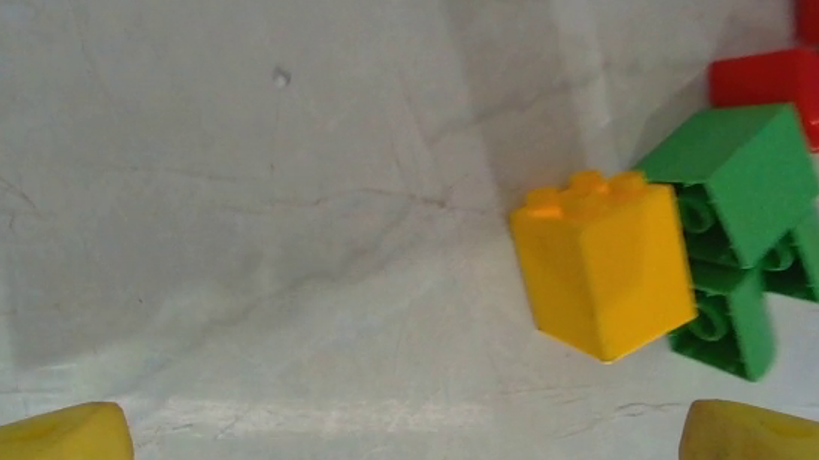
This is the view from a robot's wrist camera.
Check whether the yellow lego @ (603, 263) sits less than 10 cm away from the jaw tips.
yes
